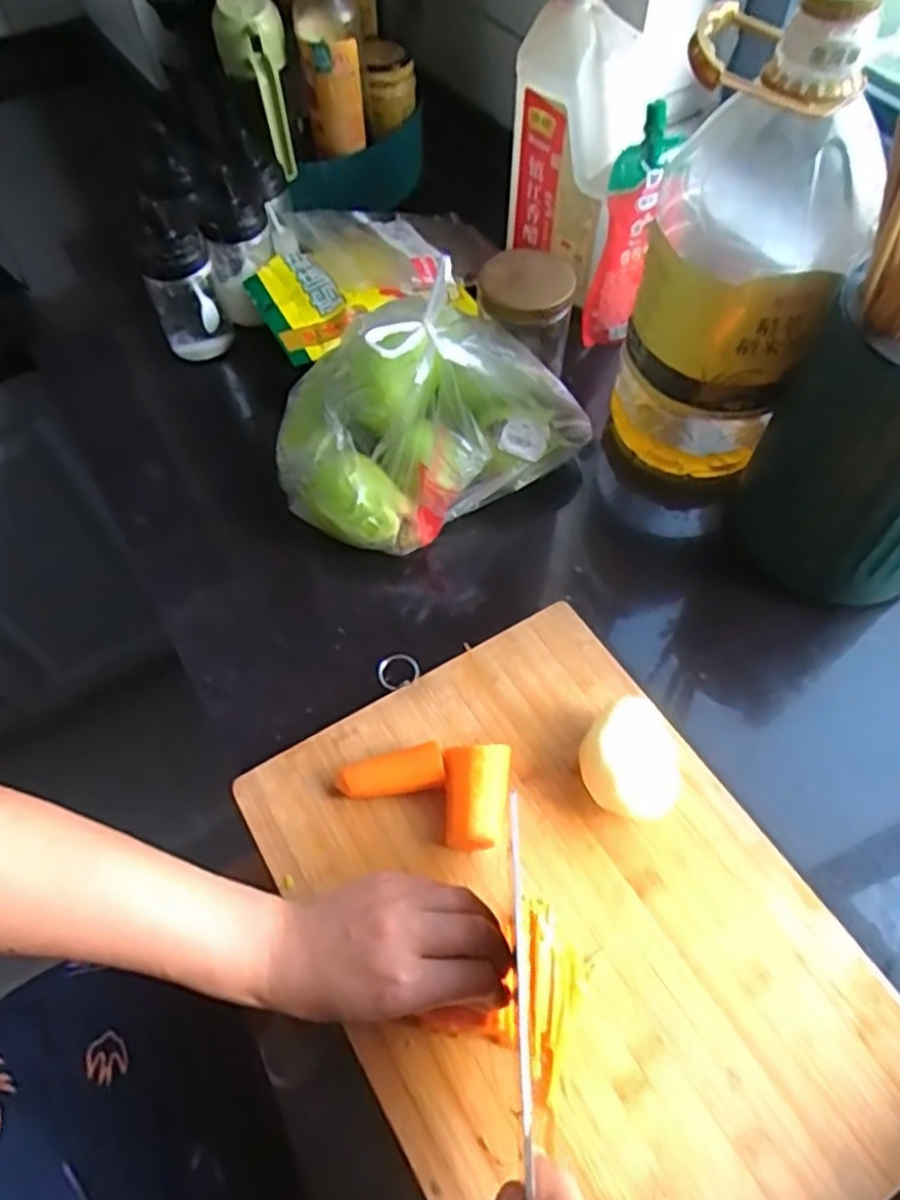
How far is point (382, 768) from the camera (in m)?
0.466
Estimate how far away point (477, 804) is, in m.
0.439
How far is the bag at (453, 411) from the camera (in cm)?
56.6
